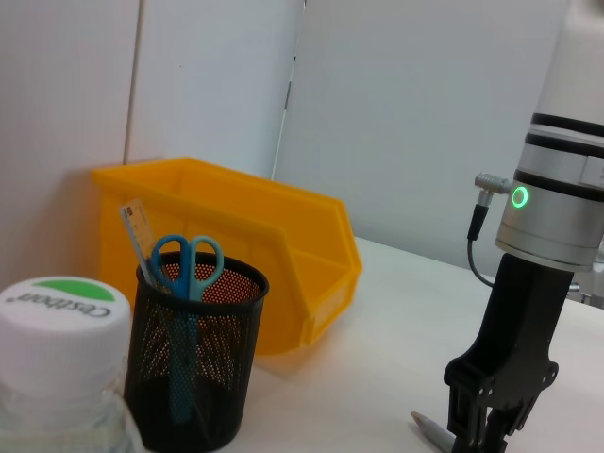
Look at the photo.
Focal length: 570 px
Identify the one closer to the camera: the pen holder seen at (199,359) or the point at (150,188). The pen holder seen at (199,359).
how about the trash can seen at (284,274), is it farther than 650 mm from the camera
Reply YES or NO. NO.
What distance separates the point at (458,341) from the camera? 593 mm.
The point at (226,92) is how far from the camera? 724 mm.
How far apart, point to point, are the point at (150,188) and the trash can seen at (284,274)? 134 mm.
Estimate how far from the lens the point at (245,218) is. 444 mm.
